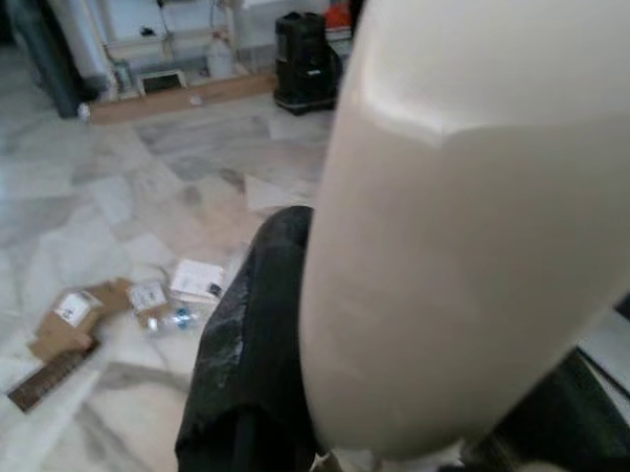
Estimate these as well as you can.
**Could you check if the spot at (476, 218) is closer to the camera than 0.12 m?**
yes

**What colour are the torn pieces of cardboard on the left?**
Light brown

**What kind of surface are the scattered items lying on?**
They are lying on a pale, marble-look floor.

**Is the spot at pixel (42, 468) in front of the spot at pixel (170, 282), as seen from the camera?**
yes

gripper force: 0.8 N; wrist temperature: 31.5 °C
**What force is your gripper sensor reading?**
The gripper force reading is 0.8 N.

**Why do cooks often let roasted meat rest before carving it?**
Resting helps the meat hold on to its juices when it is cut.

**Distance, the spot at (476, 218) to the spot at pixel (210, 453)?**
0.058 m

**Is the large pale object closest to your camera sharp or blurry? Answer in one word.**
Blurry

